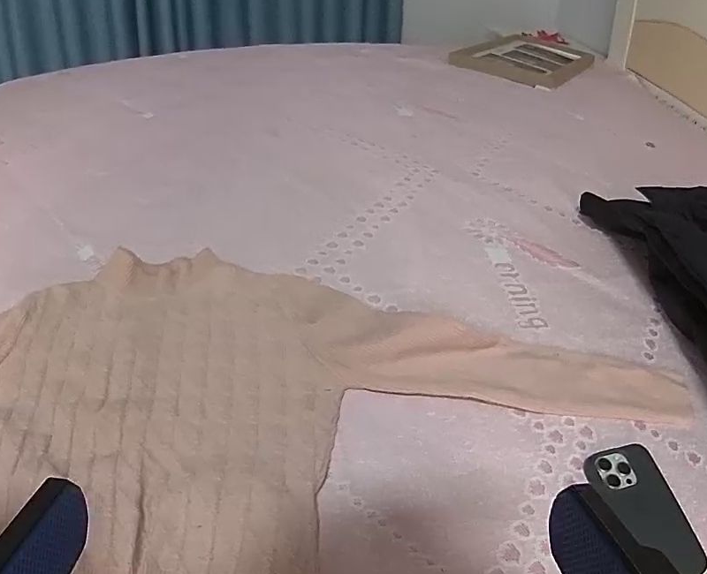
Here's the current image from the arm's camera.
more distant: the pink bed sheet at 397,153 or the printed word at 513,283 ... pink bed sheet
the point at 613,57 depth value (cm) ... 171.2
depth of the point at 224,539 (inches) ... 14.3
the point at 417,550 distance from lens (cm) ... 37.9
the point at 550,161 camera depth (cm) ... 97.2
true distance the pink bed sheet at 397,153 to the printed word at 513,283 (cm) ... 38.5
